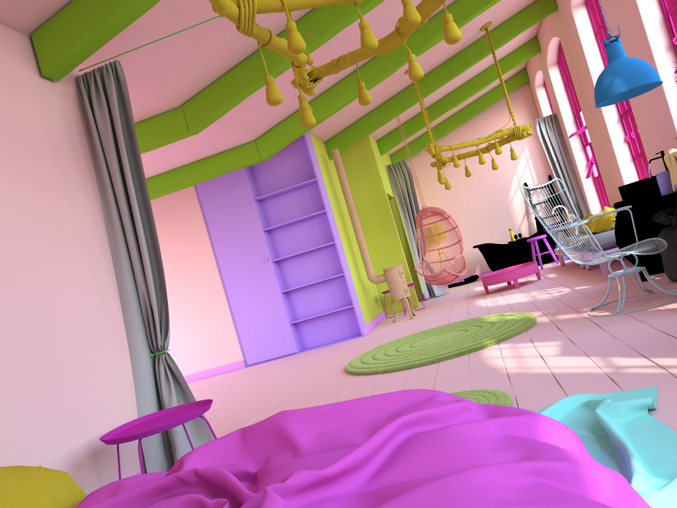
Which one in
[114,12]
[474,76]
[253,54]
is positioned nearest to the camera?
[114,12]

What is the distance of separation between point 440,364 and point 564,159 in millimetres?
7549

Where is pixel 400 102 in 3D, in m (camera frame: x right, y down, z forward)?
(0.99, -2.49, 9.26)

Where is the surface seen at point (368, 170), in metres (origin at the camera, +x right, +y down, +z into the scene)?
(0.53, -1.60, 10.39)

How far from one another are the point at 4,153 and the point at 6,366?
1201 mm

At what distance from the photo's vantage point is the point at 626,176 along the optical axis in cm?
804

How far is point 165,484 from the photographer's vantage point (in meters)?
1.81

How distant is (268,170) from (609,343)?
5.97m

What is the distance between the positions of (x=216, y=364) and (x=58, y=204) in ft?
18.2

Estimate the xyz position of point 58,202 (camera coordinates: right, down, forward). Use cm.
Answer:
(-170, -35, 355)

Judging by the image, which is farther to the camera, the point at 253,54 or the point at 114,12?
the point at 253,54

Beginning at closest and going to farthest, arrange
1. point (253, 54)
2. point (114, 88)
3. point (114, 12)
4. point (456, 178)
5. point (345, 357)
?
point (114, 12)
point (114, 88)
point (253, 54)
point (345, 357)
point (456, 178)

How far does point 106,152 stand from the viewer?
3954 millimetres

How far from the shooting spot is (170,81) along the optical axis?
519 cm

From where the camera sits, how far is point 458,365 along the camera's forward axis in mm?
4493

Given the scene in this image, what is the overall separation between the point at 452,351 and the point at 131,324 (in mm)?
2552

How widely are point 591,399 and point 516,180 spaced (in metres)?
10.8

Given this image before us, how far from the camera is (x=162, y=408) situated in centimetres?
393

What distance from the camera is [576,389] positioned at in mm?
3056

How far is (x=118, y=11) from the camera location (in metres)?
3.60

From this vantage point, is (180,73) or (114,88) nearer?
(114,88)

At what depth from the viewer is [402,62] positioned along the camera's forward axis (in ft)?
23.7
